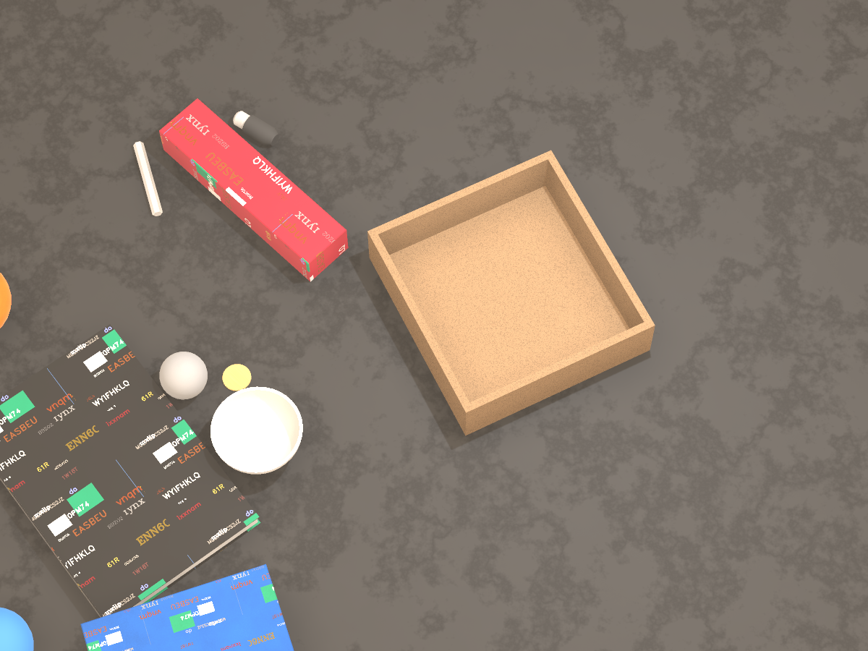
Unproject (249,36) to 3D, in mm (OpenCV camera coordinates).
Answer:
(-179, -281, 2103)

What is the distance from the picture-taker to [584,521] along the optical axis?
189.4 cm

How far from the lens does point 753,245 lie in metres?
2.006

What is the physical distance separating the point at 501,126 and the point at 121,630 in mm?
609

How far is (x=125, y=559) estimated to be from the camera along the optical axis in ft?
6.116

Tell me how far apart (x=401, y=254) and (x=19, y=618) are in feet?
1.584

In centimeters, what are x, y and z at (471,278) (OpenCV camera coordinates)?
(3.4, -4.3, 198.9)

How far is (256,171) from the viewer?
6.554 feet

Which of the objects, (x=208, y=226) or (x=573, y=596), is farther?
(x=208, y=226)

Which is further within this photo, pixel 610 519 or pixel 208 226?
pixel 208 226

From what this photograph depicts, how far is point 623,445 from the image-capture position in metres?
1.923

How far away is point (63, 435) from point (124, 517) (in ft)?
0.316

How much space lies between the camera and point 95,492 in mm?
1890

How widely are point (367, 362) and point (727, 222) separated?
0.362 metres

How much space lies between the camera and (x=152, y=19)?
211.1 centimetres

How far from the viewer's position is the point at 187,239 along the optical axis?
2.011 metres
